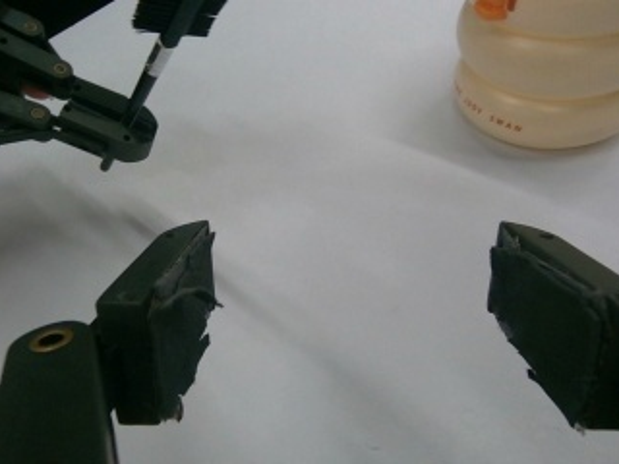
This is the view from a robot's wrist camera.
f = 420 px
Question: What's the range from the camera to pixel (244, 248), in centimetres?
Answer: 23.6 centimetres

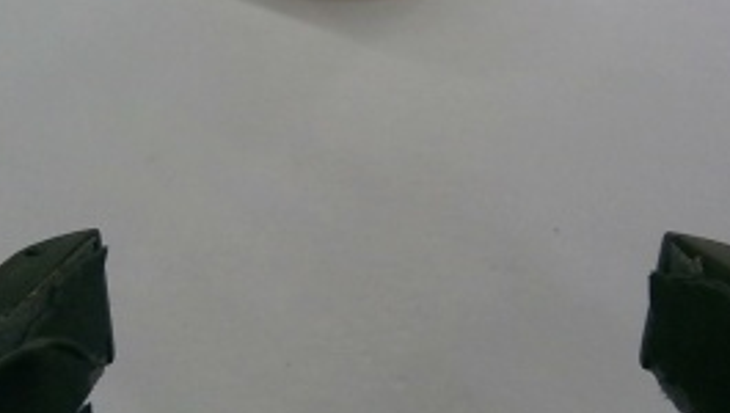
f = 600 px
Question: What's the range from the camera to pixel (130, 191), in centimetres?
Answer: 20.3 centimetres

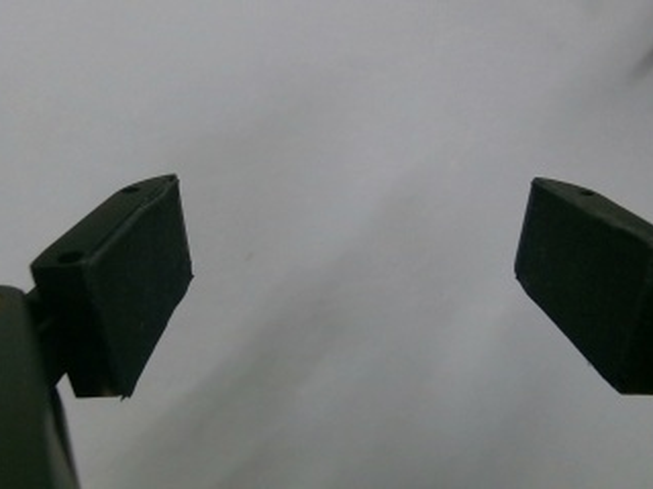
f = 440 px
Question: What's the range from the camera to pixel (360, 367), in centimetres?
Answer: 14.6 centimetres

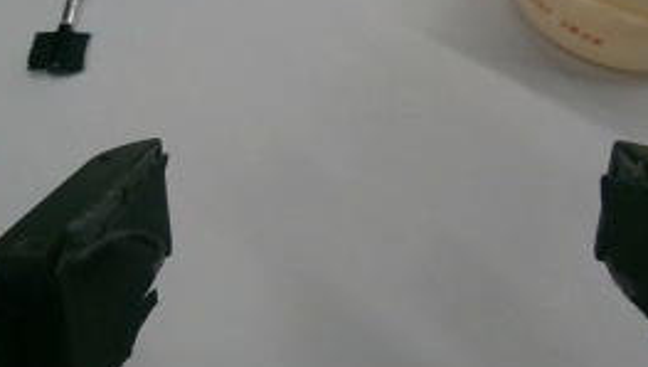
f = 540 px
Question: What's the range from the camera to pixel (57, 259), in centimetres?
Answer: 6.7 centimetres

